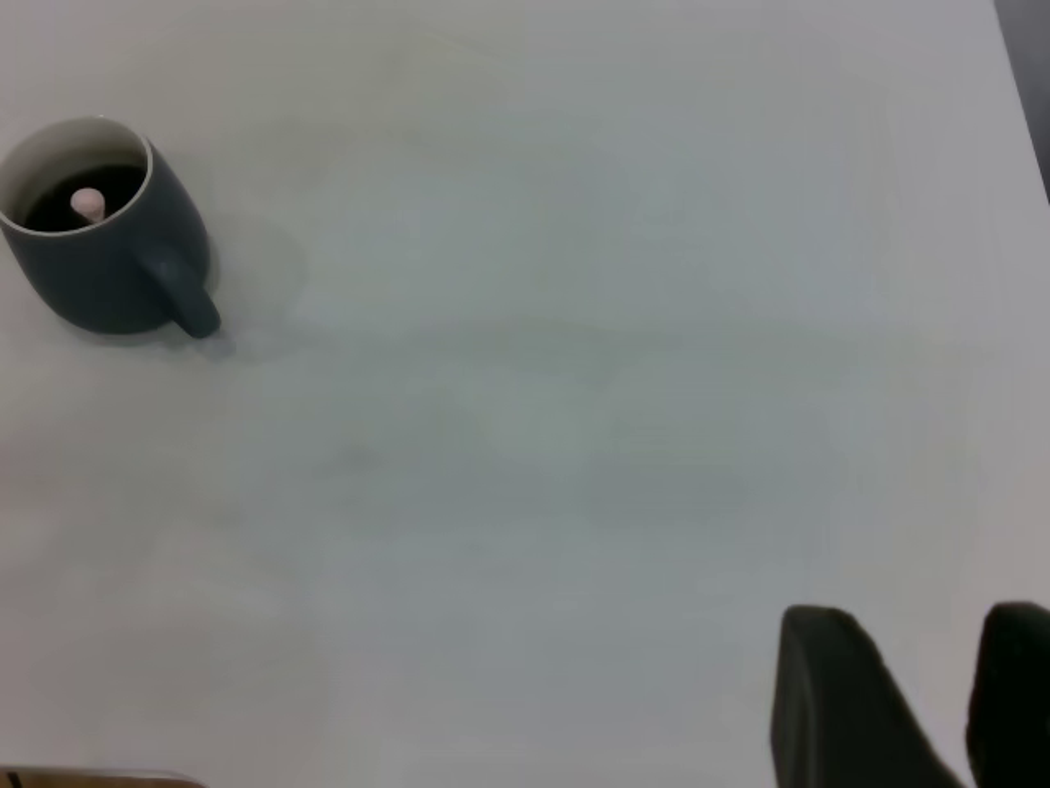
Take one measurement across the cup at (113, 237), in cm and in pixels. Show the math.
Physical span ~ 9.1 cm
Endpoints: (32, 281), (190, 197)
Span in the image = sqrt((190 - 32)**2 + (281 - 197)**2) = 179 px
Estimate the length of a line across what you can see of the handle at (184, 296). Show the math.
Physical span ~ 5.5 cm
Endpoints: (154, 247), (207, 334)
Span in the image = sqrt((207 - 154)**2 + (334 - 247)**2) = 102 px
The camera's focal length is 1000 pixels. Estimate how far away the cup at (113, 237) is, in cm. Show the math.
Depth = focal length * physical span / span in the image = 1000 * 9.1 / 179 = 50.8 cm
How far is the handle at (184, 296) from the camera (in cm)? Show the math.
Depth = focal length * physical span / span in the image = 1000 * 5.5 / 102 = 53.9 cm
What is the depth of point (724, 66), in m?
0.664
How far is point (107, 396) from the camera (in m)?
0.537
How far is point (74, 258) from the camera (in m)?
0.497
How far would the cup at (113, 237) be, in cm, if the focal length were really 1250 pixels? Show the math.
Depth = focal length * physical span / span in the image = 1250 * 9.1 / 179 = 63.5 cm
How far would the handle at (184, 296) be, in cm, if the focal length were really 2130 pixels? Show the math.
Depth = focal length * physical span / span in the image = 2130 * 5.5 / 102 = 114.9 cm
